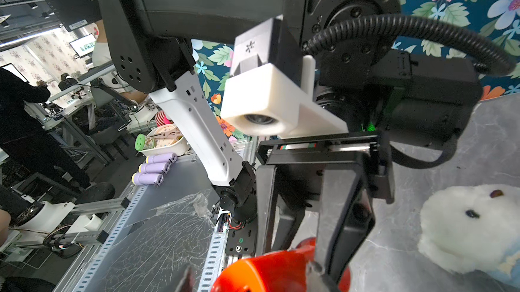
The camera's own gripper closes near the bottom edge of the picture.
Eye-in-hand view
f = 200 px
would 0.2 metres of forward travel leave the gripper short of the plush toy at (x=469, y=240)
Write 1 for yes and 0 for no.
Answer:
0
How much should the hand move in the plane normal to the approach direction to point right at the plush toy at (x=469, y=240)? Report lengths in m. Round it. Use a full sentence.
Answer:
The sideways and vertical offset from the gripper's axis to the plush toy at (x=469, y=240) is 0.29 metres right and 0.11 metres down.
